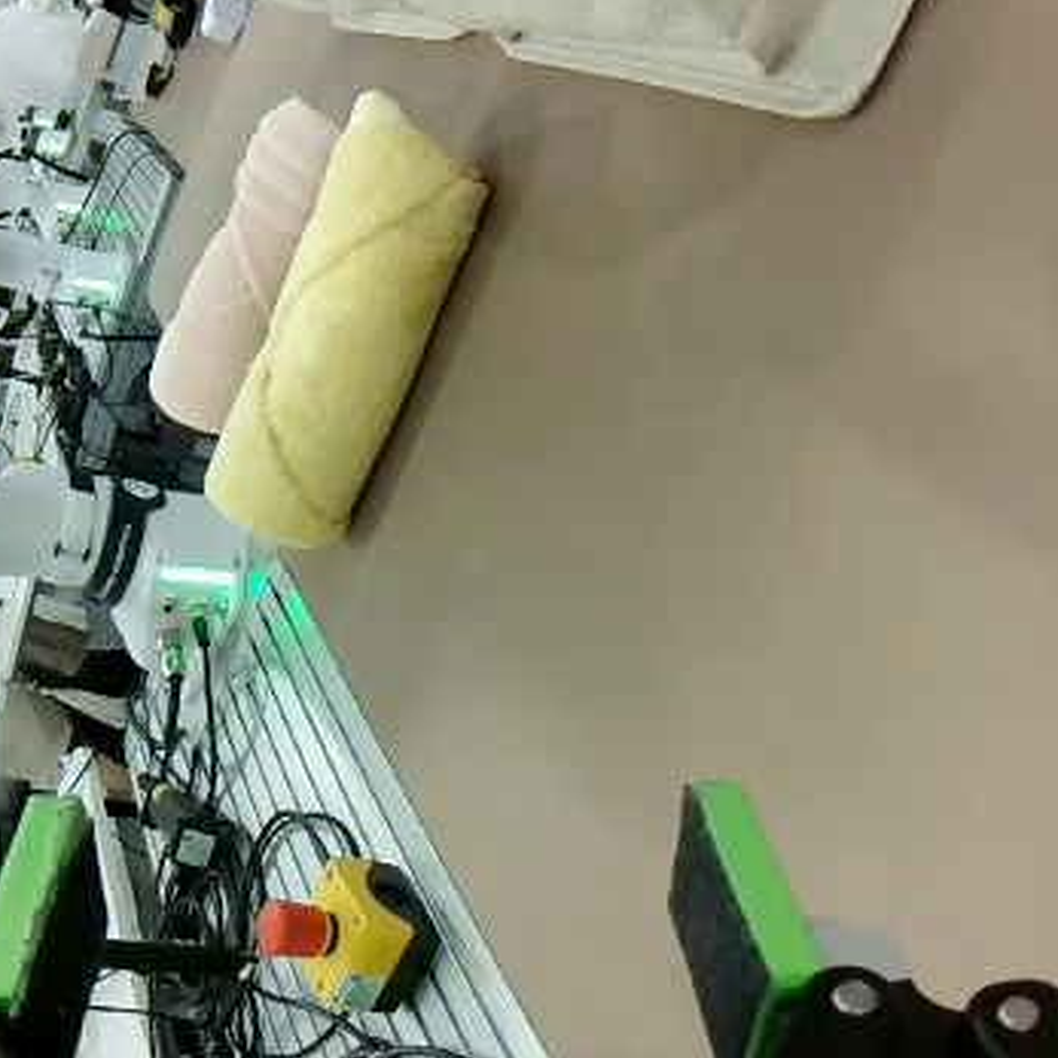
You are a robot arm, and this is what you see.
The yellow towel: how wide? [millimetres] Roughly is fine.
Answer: 73
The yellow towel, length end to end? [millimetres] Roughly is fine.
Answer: 217
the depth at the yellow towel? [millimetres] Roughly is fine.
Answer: 503
